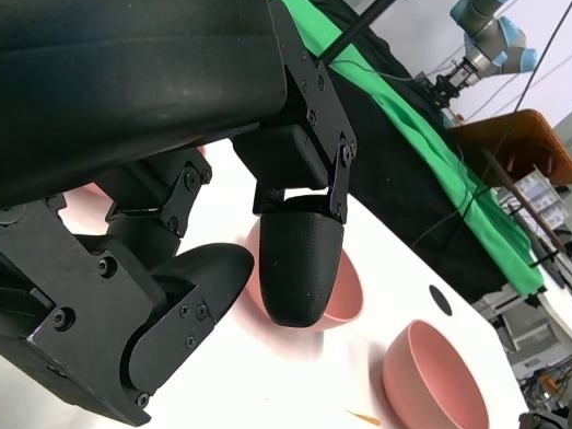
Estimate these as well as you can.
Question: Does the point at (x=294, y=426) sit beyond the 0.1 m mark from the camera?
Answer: Yes.

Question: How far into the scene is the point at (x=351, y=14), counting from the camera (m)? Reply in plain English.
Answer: The camera is separated from the point at (x=351, y=14) by 1.241 m.

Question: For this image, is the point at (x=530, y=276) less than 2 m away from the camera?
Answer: Yes.

